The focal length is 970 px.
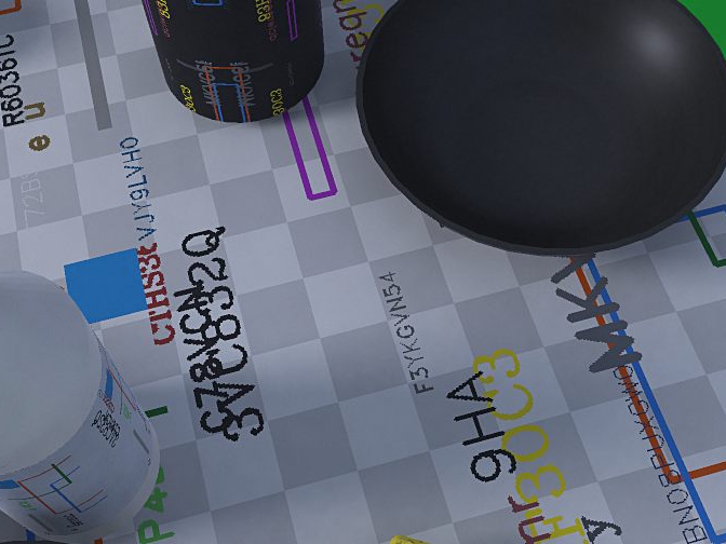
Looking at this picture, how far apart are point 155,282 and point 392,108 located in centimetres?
13.7

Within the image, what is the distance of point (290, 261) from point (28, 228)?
4.90 inches

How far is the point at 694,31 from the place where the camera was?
1.486 feet

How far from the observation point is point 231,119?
470 mm

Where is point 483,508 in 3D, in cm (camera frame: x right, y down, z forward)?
(4.8, 9.5, 38.9)

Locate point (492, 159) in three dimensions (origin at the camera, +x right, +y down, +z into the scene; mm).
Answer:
(61, -54, 462)

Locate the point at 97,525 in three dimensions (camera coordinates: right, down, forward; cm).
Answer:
(-10.1, 9.7, 37.1)

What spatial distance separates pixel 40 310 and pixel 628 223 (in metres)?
0.25

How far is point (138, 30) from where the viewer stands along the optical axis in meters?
0.51

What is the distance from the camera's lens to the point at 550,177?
0.46 metres

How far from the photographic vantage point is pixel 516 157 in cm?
46.2

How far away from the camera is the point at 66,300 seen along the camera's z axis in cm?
30.6

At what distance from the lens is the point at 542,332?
424 mm

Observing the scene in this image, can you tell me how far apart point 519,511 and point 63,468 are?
178 millimetres

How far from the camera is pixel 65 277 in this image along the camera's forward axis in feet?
1.44

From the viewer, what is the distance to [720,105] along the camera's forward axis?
0.44 m

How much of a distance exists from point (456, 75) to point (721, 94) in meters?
0.12
